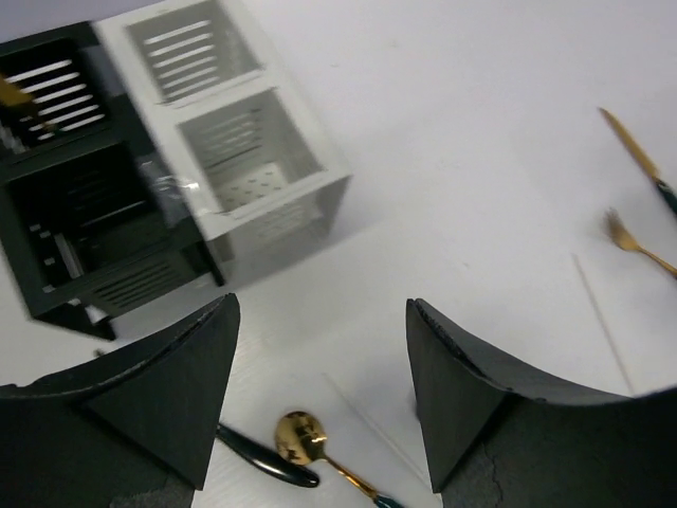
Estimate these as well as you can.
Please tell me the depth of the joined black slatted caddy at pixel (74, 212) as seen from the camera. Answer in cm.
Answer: Roughly 31.0 centimeters.
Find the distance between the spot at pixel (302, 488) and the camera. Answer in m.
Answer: Estimated at 0.344 meters.
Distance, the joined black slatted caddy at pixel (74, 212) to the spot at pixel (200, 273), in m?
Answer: It comes to 0.106 meters.
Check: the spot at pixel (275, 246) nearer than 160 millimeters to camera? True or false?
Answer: False
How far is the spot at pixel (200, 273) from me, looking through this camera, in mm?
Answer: I'd estimate 361 millimeters.
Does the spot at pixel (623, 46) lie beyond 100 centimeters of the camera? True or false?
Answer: False
